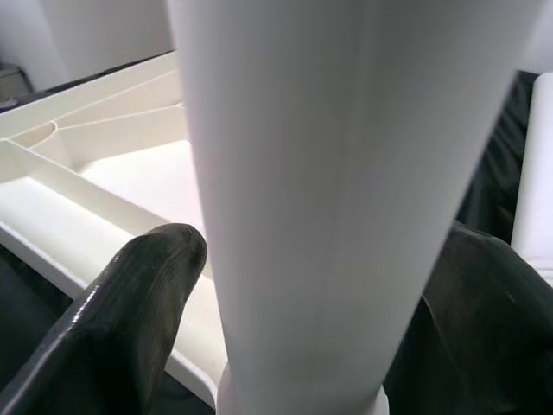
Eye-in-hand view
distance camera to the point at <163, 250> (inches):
3
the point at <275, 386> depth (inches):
3
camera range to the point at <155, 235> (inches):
3
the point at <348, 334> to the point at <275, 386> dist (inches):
1
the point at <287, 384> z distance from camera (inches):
3
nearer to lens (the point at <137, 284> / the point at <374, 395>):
point at <137, 284>
